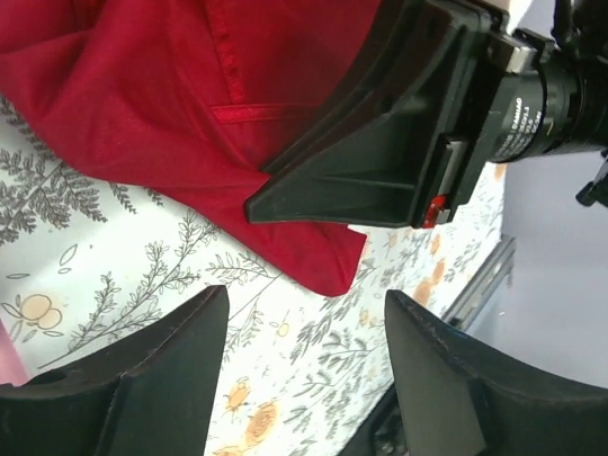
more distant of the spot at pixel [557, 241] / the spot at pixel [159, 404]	the spot at pixel [557, 241]
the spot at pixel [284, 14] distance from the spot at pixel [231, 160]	8 cm
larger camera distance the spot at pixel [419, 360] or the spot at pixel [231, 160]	the spot at pixel [231, 160]
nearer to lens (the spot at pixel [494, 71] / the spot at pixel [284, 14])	the spot at pixel [494, 71]
